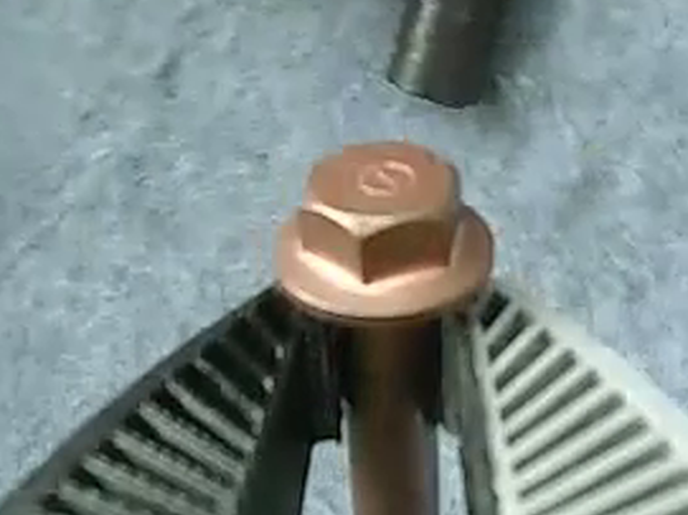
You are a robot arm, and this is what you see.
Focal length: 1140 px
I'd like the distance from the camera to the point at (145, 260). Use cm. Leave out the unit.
26
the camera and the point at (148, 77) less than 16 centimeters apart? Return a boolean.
false
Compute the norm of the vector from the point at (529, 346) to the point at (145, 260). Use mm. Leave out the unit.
163
